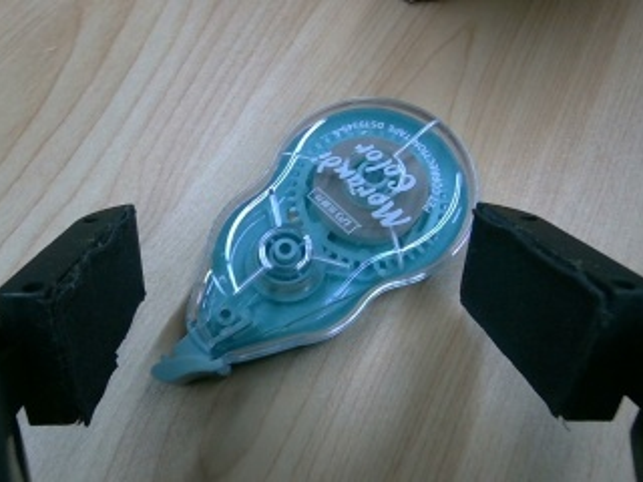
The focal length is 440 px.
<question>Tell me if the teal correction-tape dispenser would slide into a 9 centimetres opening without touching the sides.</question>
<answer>Yes</answer>
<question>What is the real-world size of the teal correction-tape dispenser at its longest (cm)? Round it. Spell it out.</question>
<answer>Eight centimetres</answer>
